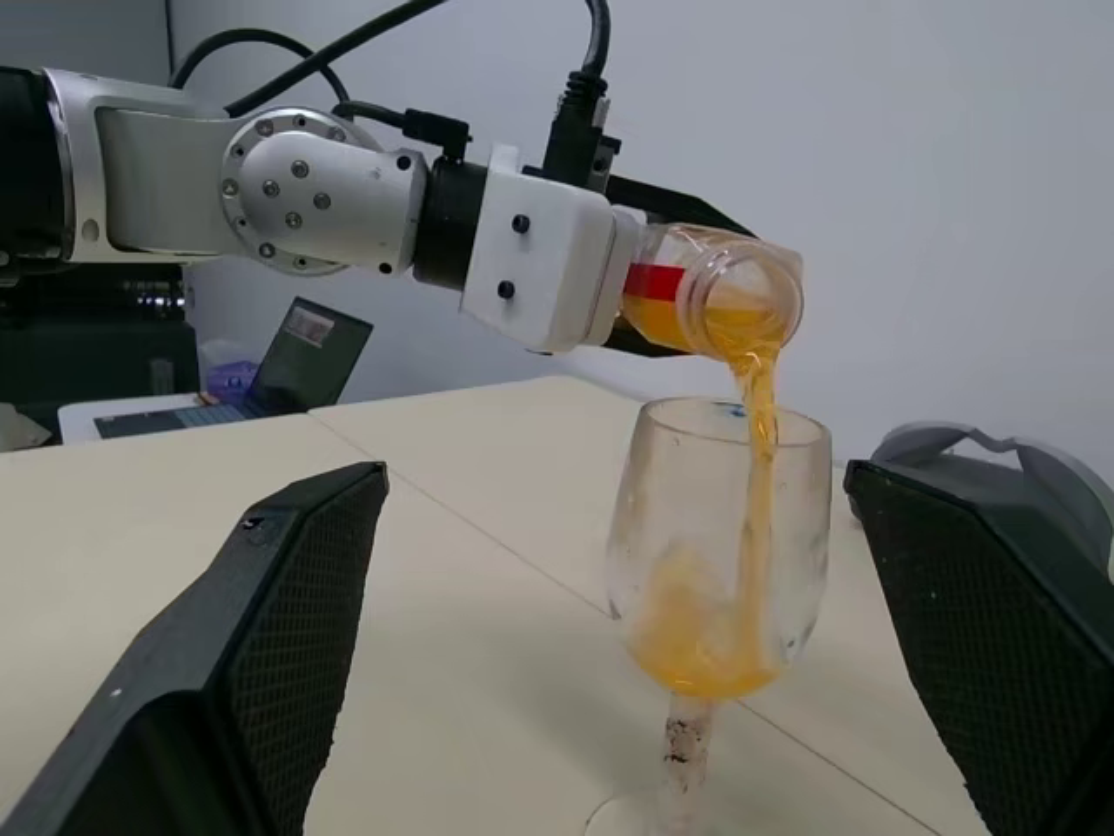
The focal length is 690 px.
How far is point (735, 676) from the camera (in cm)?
21.1
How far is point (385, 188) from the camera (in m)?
0.22
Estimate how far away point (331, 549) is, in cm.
7.8
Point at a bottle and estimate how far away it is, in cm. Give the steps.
Position in the image: (702, 283)
Edges: (699, 354), (730, 232)
Apparent size = √((730 - 699)² + (354 - 232)²) = 126 px
True size ≈ 3.9 cm
Depth = focal length · true size / apparent size = 690 · 3.9 / 126 = 21.4 cm
